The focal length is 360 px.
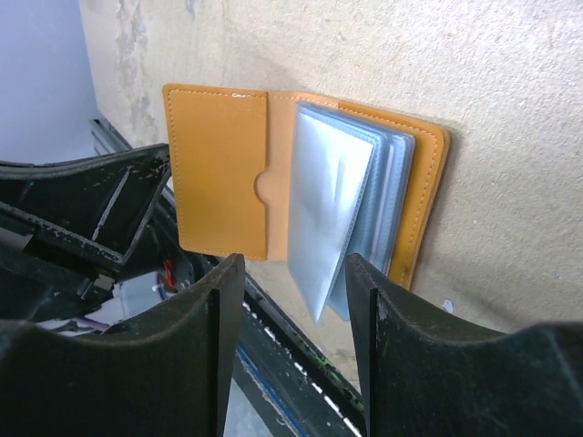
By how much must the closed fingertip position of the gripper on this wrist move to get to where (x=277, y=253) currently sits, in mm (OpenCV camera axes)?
(-11, 3, 75)

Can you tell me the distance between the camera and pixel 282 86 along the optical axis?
0.638ft

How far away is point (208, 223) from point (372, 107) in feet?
0.385

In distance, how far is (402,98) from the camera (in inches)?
5.54

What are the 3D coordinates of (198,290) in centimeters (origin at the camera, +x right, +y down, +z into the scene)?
(-2.8, 1.9, 10.1)

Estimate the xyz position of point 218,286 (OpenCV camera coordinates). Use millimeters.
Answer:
(-23, 18, 104)

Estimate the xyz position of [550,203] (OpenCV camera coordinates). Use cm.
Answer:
(7.9, -0.6, 11.0)

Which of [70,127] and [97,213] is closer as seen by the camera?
[97,213]

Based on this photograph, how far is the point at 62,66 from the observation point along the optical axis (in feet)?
1.683

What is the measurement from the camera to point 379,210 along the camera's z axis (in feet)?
0.481

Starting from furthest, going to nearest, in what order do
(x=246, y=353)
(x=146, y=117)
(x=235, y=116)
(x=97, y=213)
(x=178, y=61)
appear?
(x=146, y=117)
(x=246, y=353)
(x=178, y=61)
(x=97, y=213)
(x=235, y=116)

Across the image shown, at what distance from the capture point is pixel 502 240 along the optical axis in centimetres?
12.5

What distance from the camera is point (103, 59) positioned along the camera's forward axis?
1.479ft

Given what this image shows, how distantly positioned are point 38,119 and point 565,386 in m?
0.670

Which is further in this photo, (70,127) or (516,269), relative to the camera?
(70,127)

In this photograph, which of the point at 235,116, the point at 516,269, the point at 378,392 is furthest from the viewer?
the point at 235,116

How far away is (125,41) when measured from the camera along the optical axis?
1.219 feet

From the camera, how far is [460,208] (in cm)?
13.4

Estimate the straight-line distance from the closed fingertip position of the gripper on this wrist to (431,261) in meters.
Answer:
0.058

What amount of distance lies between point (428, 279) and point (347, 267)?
0.038 m

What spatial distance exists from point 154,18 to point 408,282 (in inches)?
11.75

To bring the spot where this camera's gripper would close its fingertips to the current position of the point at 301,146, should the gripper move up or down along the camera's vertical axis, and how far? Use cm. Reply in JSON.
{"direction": "up", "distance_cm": 5.5}

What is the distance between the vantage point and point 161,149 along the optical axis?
23.2 cm

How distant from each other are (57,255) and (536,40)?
0.759ft

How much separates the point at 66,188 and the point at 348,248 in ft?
0.520

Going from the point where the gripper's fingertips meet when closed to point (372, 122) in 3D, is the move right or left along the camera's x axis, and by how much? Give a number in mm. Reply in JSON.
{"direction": "right", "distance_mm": 32}

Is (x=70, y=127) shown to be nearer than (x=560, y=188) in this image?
No
